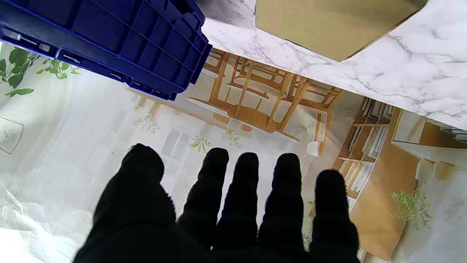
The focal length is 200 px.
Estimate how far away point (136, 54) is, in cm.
20.7
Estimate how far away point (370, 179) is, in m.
0.62
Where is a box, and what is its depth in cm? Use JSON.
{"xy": [109, 39], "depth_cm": 17.8}
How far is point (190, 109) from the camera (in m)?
0.72
